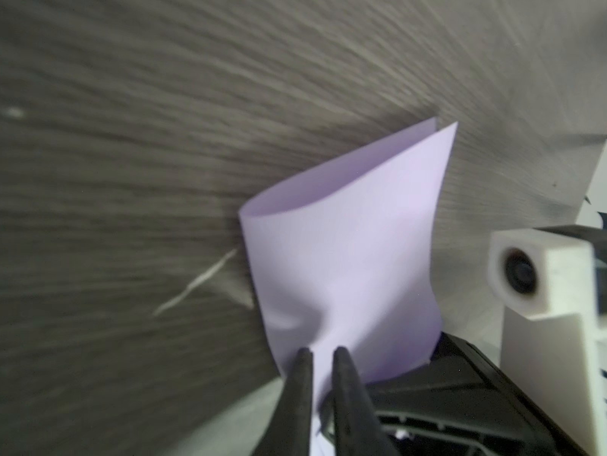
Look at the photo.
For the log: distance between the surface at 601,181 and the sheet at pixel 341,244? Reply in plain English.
The estimated distance from the sheet at pixel 341,244 to the surface at 601,181 is 68.7 cm.

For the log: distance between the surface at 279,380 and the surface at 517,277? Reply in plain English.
The estimated distance from the surface at 517,277 to the surface at 279,380 is 10.9 cm.

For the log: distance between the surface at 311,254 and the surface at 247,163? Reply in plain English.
The estimated distance from the surface at 247,163 to the surface at 311,254 is 3.5 cm.

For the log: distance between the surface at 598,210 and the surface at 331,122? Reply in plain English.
The estimated distance from the surface at 331,122 to the surface at 598,210 is 69.5 cm.

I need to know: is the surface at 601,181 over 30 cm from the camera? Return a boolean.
True

